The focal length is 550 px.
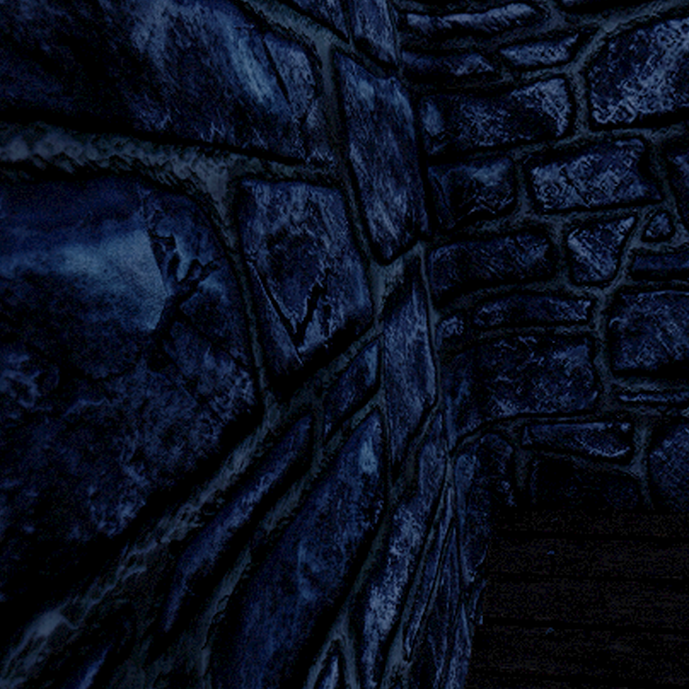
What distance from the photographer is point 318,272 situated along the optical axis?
1.64 m

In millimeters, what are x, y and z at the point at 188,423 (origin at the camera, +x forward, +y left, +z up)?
(1114, 285, -140)

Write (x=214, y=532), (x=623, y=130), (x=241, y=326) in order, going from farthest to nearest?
(x=623, y=130)
(x=241, y=326)
(x=214, y=532)

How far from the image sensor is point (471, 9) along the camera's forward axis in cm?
282

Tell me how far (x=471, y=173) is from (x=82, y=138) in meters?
2.57

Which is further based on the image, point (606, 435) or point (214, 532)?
point (606, 435)

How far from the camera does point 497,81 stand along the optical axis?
115 inches

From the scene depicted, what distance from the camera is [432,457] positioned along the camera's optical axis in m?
2.72

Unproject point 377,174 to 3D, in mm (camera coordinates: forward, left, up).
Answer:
(2183, -139, 705)

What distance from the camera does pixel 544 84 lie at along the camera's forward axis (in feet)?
9.28

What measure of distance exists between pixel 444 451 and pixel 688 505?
66.4 inches

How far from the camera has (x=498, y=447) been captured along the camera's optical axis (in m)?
3.54

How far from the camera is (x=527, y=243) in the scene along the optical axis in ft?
10.3

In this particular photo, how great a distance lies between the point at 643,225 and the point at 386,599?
235 cm

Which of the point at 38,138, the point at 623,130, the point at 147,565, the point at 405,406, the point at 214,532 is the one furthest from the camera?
the point at 623,130

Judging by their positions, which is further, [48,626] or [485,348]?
[485,348]

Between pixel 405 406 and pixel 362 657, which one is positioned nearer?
pixel 362 657

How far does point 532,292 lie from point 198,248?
2.55 meters

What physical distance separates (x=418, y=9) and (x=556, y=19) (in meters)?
0.78

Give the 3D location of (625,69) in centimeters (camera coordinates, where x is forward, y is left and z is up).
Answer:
(265, -154, 151)

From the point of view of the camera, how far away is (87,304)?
2.97 feet

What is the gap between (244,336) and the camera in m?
1.29

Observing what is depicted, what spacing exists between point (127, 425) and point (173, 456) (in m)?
0.13
